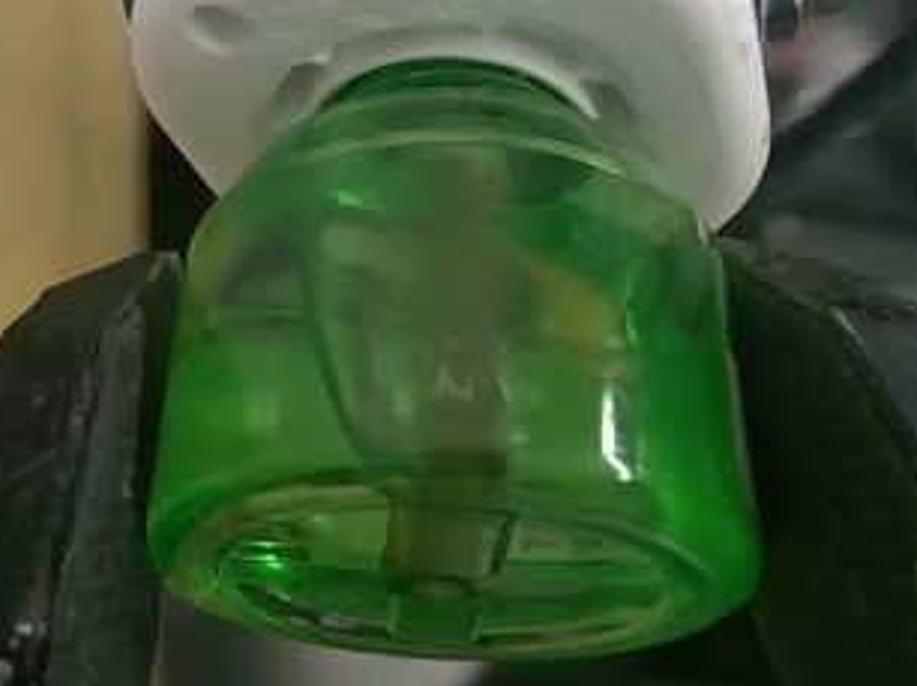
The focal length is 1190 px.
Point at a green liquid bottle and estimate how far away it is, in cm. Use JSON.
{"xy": [445, 363], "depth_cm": 7.0}
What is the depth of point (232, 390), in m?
0.07
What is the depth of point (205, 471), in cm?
7.3
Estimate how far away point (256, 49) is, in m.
0.09
